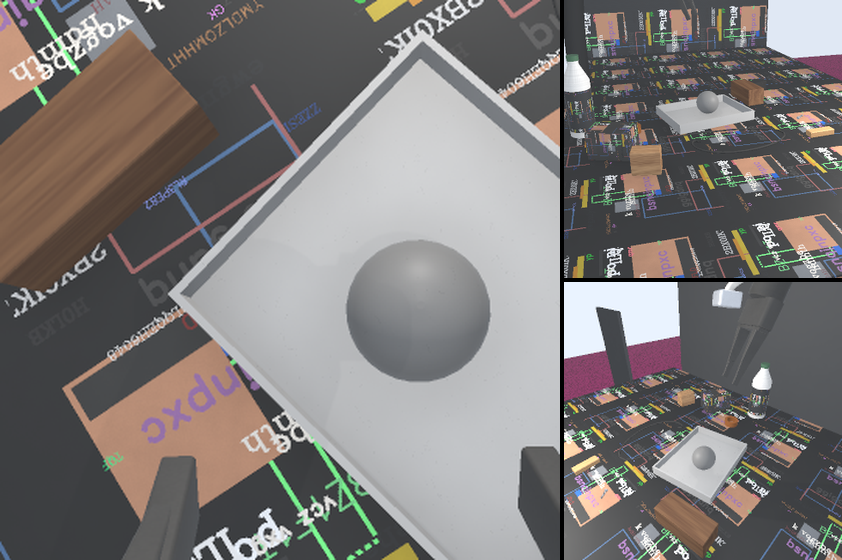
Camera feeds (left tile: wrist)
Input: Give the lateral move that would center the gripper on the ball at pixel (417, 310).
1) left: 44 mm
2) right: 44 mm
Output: 2
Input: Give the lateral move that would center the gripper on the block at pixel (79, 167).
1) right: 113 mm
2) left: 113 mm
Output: 2
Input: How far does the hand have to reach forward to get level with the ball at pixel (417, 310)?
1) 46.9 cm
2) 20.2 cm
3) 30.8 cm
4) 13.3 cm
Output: 2
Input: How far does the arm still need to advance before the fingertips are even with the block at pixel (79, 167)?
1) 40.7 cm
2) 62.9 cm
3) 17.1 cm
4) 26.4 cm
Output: 4
